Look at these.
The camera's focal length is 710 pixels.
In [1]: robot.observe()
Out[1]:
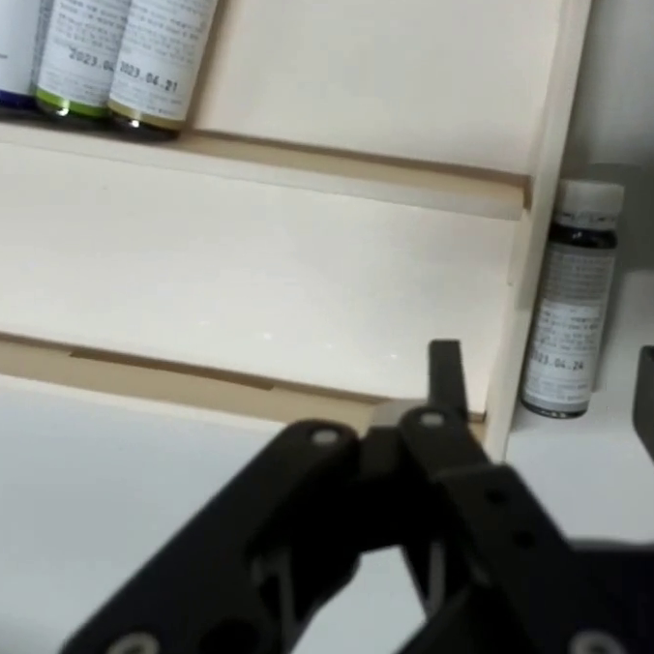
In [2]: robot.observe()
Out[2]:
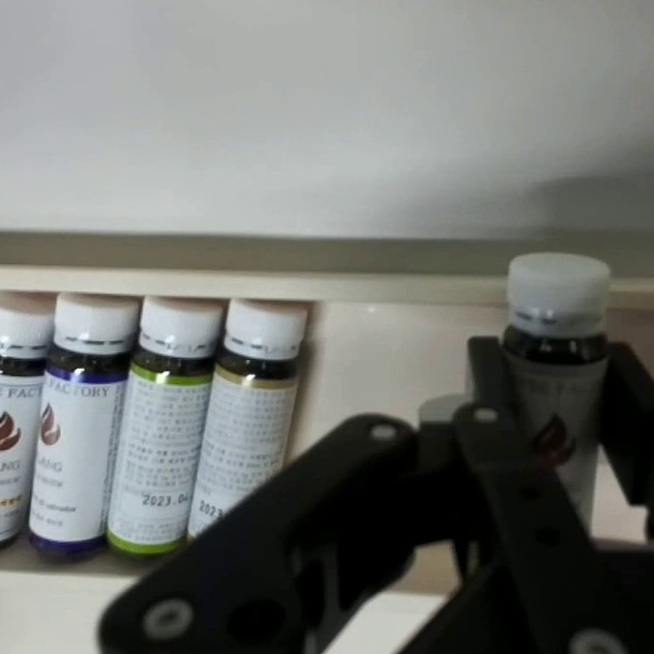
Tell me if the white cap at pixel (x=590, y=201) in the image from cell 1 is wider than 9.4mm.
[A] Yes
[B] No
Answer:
A
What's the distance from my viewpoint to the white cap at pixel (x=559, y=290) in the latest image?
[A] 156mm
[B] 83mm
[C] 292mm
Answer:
A
